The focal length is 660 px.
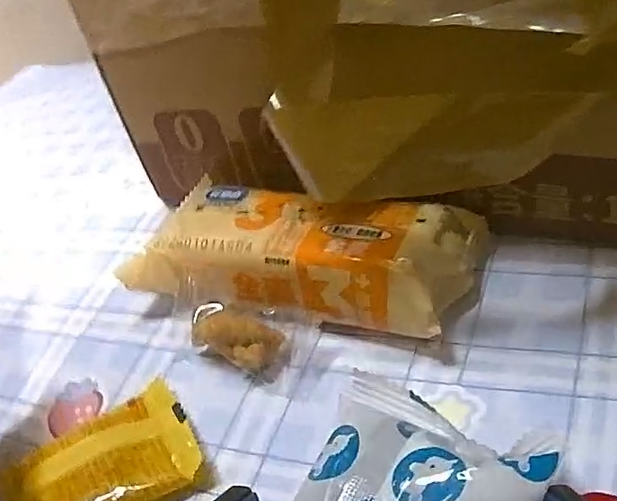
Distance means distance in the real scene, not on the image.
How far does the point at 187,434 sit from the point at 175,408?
0.53 inches

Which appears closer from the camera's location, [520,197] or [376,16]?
[376,16]

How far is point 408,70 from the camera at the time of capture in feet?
0.624

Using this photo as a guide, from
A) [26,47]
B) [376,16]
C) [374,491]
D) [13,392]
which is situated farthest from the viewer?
[26,47]

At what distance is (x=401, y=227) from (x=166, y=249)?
8.7 centimetres

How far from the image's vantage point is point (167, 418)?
20.8 centimetres

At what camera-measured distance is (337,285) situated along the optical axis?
0.690ft

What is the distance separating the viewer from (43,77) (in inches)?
22.93

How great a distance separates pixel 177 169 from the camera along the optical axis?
0.292 meters

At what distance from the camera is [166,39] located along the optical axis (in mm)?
242

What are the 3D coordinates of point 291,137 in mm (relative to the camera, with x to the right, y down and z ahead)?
(-6, -34, 204)

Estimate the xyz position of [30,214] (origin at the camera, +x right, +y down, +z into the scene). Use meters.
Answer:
(-0.159, -0.024, 0.363)

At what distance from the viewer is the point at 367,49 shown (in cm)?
19.4

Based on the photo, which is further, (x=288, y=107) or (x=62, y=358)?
(x=62, y=358)

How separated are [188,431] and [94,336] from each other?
0.263 feet

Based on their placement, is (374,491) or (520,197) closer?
(374,491)

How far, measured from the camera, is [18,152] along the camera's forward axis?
0.446 m

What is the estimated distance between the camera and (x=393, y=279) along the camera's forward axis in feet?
0.654

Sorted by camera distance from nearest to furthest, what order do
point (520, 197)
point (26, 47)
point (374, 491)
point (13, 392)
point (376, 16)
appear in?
point (374, 491)
point (376, 16)
point (520, 197)
point (13, 392)
point (26, 47)

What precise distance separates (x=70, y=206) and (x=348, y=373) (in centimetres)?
21.4

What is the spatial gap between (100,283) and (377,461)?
175 mm

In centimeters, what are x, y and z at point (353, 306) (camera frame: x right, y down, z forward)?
(1.4, 1.8, 21.0)

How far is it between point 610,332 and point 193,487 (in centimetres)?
13.6
